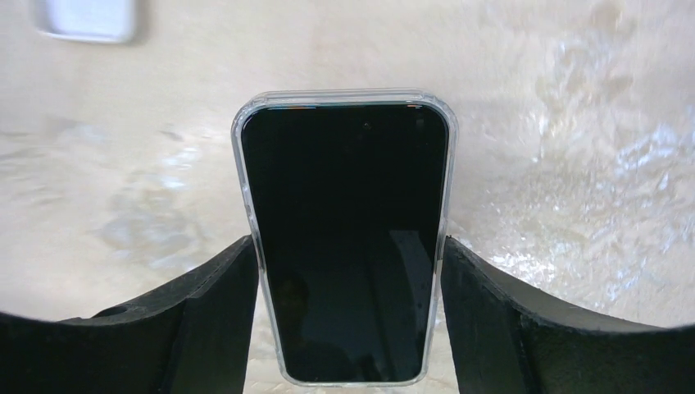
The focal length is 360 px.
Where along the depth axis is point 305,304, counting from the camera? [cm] 15.4
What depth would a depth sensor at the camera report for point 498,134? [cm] 20.9
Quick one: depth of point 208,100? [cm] 23.7
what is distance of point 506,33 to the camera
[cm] 19.7
